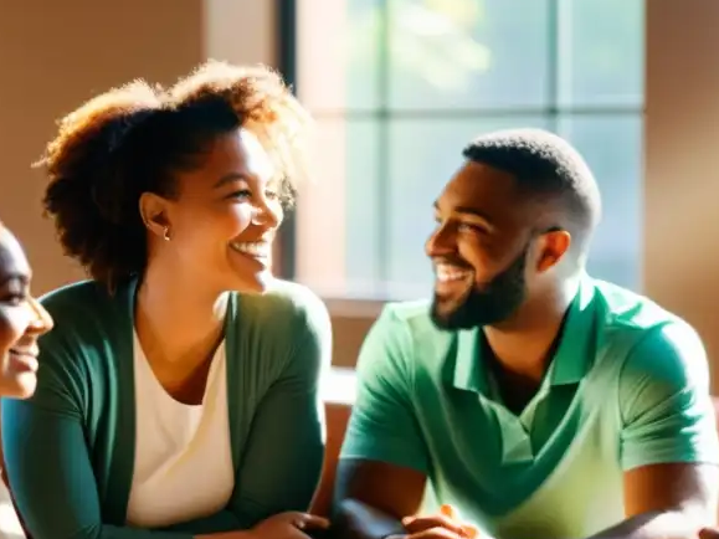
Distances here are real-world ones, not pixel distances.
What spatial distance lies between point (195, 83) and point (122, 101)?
0.12 meters

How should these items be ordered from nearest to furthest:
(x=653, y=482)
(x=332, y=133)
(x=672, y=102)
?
1. (x=653, y=482)
2. (x=672, y=102)
3. (x=332, y=133)

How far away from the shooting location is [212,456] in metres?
2.60

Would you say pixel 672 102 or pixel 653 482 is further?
pixel 672 102

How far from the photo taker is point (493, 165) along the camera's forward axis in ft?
8.78

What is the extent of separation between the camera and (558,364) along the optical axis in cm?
261

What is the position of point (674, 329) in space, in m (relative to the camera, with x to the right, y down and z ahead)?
(0.49, 0.09, 2.62)

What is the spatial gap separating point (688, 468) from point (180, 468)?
770 millimetres

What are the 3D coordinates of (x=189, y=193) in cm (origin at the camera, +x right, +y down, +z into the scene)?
(-26, -12, 262)

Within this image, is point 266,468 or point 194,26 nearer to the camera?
point 266,468

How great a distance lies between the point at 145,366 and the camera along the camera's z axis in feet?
8.42

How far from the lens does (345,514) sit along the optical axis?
2.55 m

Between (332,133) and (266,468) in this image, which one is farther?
(332,133)

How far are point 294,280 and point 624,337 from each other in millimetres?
2048

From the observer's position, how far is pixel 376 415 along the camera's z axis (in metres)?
2.69

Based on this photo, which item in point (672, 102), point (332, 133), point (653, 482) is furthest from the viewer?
point (332, 133)

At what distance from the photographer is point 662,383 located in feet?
8.24

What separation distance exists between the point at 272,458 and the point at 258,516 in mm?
90

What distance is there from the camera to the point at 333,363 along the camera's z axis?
4.34 metres

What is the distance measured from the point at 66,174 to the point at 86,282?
175 mm

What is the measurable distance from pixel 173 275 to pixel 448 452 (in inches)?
20.5

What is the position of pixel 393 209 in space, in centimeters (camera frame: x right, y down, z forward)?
(9, -16, 448)

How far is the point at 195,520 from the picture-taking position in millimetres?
2602
